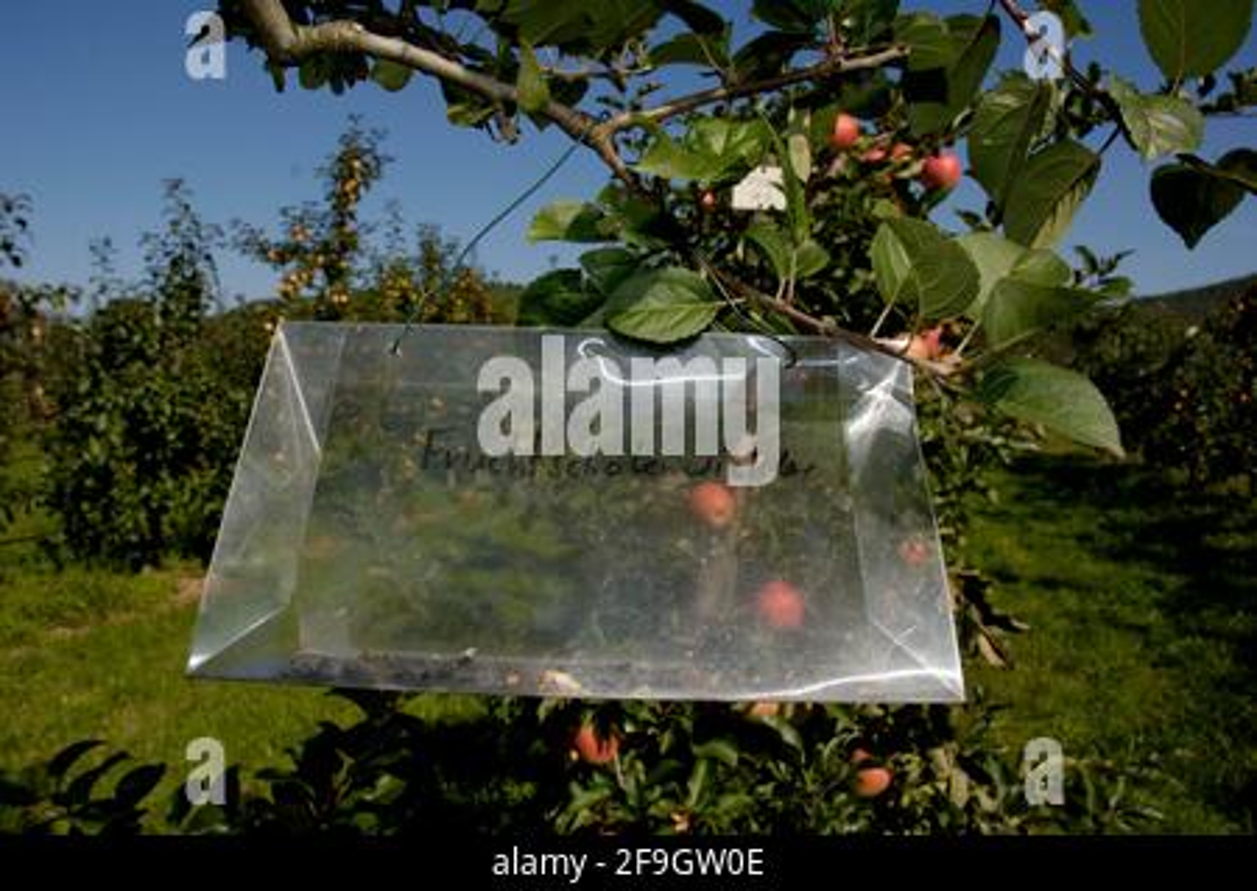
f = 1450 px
Prompt: What's the camera depth reading for the green leaf at <1051, 400> in metres?
Response: around 0.650 m

Prompt: I want to know how far the green leaf at <1051, 400> is from the spot at <420, 492>. Answer in metres.
Response: around 0.305 m

Prompt: Distance, the spot at <442, 386> to the spot at <562, 12> in metres?
Response: around 0.196 m

Prompt: Depth to the spot at <562, 12>, please. Answer in metres.
Response: around 0.725 m

Prompt: Work out how far the spot at <638, 668> is from the camera's viewpoint. Answer in metres.
Response: around 0.683 m

Prompt: Give me the depth of the spot at <442, 386>. Answer in metres.
Response: around 0.734 m

